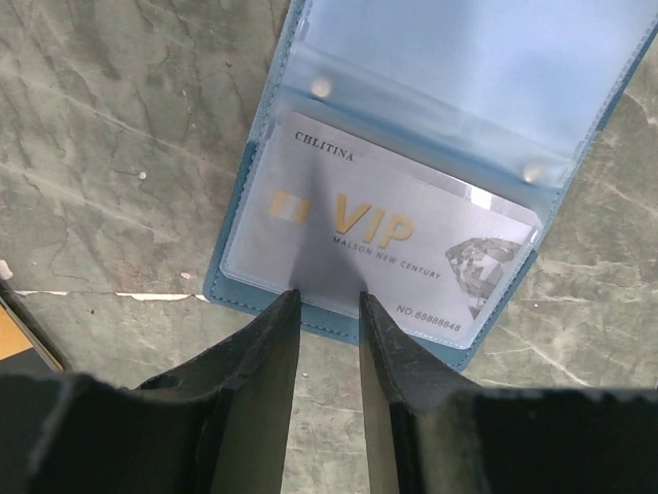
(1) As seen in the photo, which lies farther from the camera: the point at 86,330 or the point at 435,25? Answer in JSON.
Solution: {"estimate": "point at 86,330"}
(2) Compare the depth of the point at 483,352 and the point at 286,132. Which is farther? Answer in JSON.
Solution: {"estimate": "point at 483,352"}
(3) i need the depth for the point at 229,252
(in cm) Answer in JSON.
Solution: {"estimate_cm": 15.0}
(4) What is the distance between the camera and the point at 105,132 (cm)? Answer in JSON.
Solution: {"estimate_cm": 13.8}
